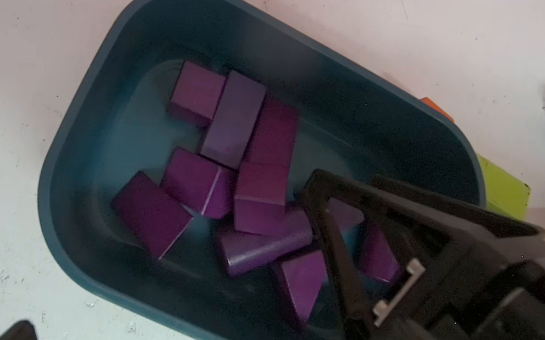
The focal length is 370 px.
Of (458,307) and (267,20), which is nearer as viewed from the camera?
(458,307)

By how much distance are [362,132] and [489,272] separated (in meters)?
0.167

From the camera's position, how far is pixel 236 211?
0.734 ft

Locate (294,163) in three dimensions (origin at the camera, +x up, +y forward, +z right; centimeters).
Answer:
(0.5, 27.9, 1.4)

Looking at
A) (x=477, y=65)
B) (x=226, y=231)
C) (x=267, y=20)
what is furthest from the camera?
(x=477, y=65)

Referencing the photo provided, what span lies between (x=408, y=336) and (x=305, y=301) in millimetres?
148

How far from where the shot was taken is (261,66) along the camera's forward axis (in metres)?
0.247

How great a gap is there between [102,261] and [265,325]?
0.367 feet

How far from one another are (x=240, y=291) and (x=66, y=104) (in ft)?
0.536

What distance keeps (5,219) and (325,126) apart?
0.226m

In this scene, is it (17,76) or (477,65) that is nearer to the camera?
(17,76)

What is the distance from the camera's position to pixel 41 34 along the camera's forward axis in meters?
0.218

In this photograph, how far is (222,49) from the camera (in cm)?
24.1

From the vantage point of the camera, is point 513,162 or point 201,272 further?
point 513,162

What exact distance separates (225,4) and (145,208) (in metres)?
0.122

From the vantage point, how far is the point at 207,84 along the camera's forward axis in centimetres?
22.7

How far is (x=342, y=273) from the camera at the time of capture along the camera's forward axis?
175 millimetres

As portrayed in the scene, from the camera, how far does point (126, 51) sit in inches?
7.92

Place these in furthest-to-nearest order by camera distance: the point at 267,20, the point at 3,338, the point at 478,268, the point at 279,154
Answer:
the point at 279,154
the point at 267,20
the point at 478,268
the point at 3,338

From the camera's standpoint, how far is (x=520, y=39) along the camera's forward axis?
37.9cm

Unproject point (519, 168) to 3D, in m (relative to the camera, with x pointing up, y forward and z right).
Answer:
(0.004, 0.361, 0.208)

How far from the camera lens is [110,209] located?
0.225 metres

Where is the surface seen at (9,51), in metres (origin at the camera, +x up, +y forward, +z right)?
(0.072, 0.210, -0.172)
